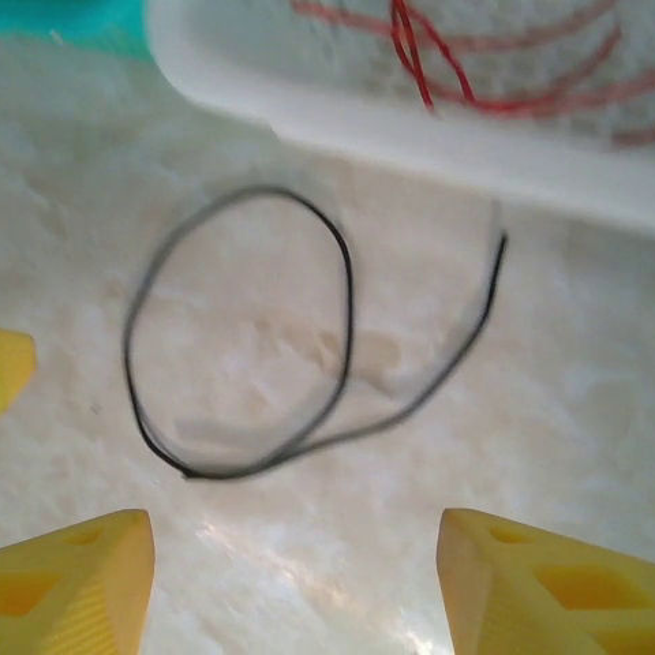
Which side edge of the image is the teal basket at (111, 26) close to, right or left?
left
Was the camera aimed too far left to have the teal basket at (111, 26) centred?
no
